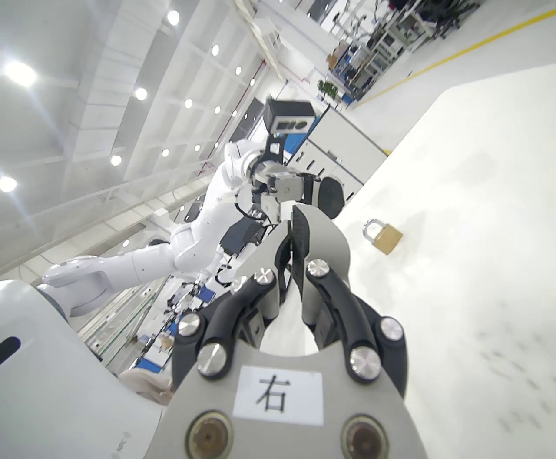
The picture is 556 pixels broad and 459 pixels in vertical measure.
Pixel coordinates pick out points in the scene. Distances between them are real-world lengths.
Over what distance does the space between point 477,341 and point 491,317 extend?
24mm

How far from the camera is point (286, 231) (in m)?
0.117

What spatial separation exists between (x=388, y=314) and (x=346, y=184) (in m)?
1.944

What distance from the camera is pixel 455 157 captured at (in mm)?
320

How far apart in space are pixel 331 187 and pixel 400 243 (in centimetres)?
15.4

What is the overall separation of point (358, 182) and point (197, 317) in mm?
2191

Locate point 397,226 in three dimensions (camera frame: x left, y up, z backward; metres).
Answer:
(-0.210, -0.022, -0.353)

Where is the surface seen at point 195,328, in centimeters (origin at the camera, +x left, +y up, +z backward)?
(2.7, -3.8, -6.7)

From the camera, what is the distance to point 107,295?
0.461 metres

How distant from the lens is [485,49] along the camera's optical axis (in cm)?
168.7

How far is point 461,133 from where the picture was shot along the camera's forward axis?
33.8 centimetres

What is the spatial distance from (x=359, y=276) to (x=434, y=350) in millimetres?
182

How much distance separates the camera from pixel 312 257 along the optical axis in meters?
0.098

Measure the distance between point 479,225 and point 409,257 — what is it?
0.305ft

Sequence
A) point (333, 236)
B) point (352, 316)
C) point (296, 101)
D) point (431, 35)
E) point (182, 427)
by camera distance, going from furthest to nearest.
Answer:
point (431, 35) > point (296, 101) > point (333, 236) > point (352, 316) > point (182, 427)

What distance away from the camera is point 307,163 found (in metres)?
2.047

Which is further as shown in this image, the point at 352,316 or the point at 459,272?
the point at 459,272

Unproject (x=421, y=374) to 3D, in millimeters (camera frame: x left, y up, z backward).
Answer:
(-140, -154, -183)

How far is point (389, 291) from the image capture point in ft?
0.933

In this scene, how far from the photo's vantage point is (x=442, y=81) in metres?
2.111

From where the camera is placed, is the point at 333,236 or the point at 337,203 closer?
the point at 333,236

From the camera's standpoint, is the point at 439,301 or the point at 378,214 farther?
the point at 378,214

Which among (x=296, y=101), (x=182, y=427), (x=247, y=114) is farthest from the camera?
(x=247, y=114)
